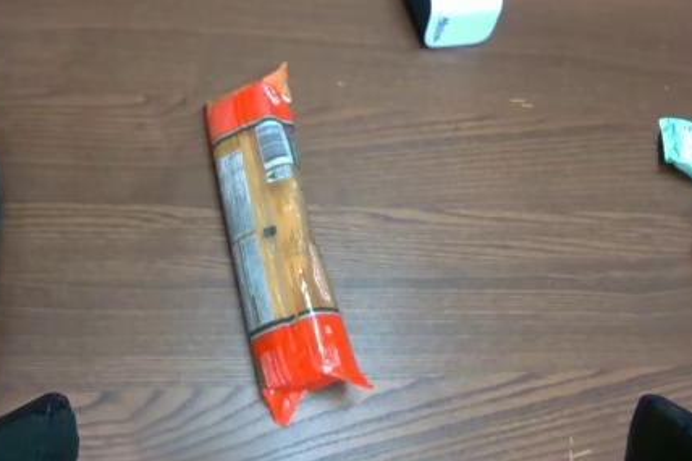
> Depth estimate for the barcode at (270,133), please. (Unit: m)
about 0.456 m
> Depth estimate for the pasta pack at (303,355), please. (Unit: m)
about 0.392 m
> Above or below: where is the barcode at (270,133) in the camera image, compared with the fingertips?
above
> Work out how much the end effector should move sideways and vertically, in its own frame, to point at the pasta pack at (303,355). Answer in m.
left by 0.030 m, down by 0.179 m
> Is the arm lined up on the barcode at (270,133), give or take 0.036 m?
no
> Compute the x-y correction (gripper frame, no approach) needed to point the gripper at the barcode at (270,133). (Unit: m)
left by 0.063 m, down by 0.048 m
